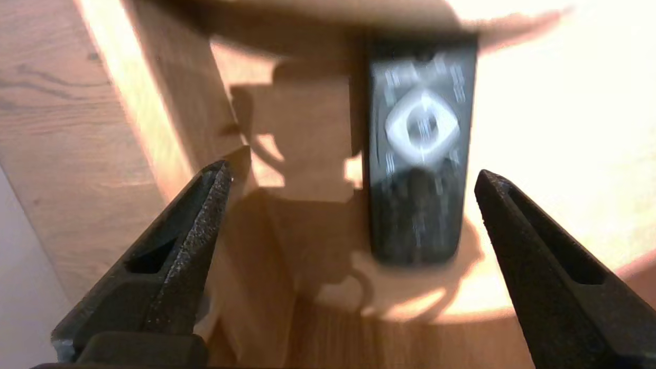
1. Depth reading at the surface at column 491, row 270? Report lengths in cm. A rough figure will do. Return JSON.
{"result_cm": 21}
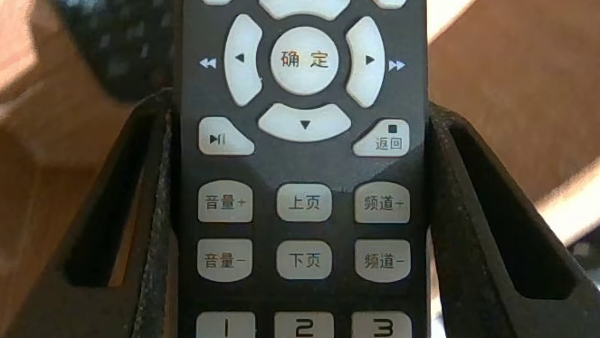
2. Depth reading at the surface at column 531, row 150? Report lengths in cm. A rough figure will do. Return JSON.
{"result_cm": 20}
